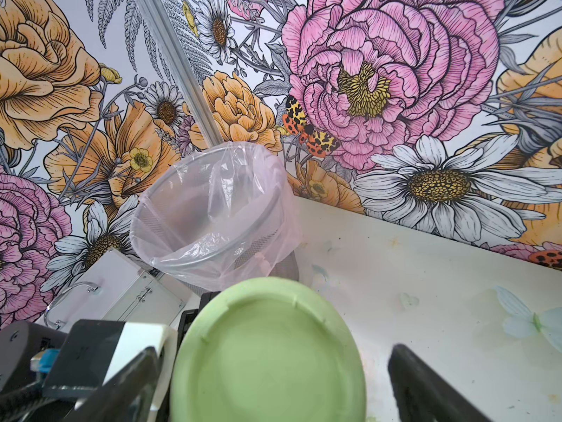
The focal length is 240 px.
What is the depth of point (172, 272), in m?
0.313
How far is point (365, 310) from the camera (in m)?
0.481
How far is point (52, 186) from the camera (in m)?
0.494
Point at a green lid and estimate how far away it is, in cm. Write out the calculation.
Position in the image: (269, 364)
Opposite edges: (179, 349), (357, 349)
Apparent span = 357 - 179 = 178 px
True span ≈ 7.5 cm
Distance from the camera = focal length × true span / apparent span = 240 × 7.5 / 178 = 10.1 cm
